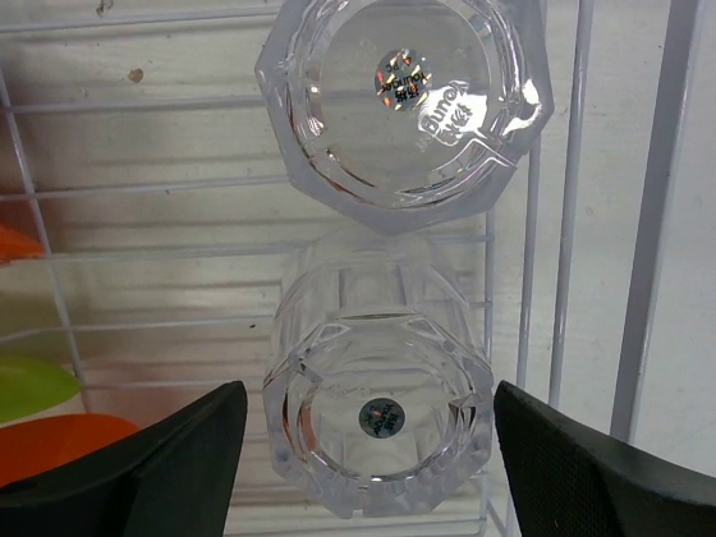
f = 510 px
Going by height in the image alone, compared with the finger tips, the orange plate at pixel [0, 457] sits lower.
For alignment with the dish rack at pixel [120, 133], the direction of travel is left.
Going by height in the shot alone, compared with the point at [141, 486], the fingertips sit higher.
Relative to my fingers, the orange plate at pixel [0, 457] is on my left.
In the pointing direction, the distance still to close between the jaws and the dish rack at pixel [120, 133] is 116 mm.
